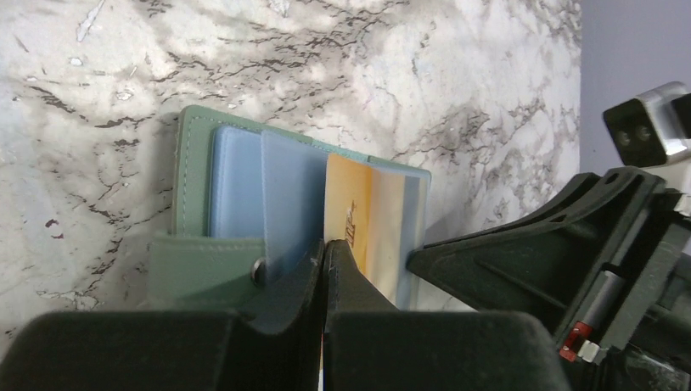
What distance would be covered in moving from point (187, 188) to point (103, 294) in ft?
0.137

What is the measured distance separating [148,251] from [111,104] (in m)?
0.047

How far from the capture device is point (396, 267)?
20.2cm

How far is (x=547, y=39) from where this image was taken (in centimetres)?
39.2

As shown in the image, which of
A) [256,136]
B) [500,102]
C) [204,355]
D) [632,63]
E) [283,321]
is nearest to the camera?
[204,355]

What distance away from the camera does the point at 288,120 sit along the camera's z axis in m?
0.160

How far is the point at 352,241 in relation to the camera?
16.6 centimetres

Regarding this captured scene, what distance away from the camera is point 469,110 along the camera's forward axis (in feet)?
0.911

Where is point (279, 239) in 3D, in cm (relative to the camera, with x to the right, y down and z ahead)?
(-2.4, 1.6, 13.6)

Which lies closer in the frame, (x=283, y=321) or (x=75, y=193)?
(x=283, y=321)

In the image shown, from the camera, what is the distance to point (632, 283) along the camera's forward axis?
172 mm

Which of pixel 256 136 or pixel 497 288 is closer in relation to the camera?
pixel 256 136

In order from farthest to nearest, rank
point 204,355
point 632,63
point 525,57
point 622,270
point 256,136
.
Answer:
point 632,63
point 525,57
point 622,270
point 256,136
point 204,355

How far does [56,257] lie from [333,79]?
129 millimetres

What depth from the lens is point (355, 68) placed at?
187mm

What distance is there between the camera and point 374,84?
0.652 ft

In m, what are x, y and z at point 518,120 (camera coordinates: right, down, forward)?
(0.163, -0.071, 0.347)

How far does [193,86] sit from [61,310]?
81 millimetres

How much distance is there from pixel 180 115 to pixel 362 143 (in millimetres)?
96

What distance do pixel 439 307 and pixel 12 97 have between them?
25.2 cm

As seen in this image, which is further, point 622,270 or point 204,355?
point 622,270

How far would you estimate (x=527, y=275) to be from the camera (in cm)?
19.0

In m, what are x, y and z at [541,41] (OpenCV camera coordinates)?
(0.202, -0.159, 0.379)
